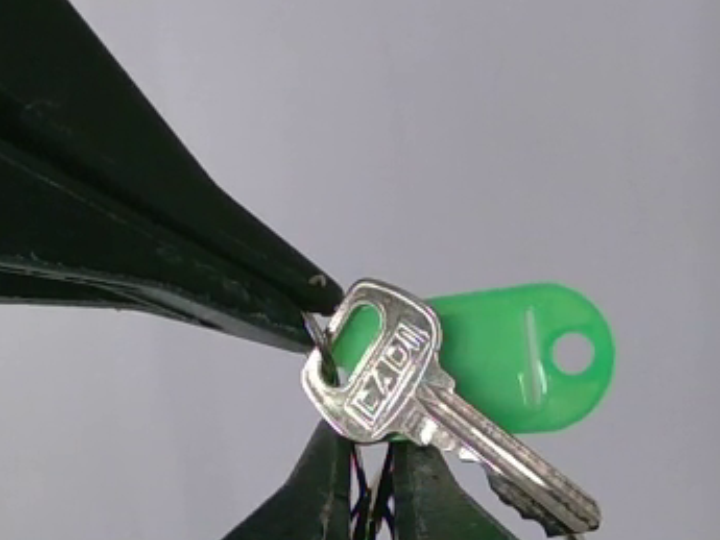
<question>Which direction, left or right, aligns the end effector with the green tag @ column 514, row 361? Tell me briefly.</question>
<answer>Easy: right.</answer>
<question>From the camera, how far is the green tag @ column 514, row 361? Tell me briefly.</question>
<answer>Close to 12.9 cm.</answer>
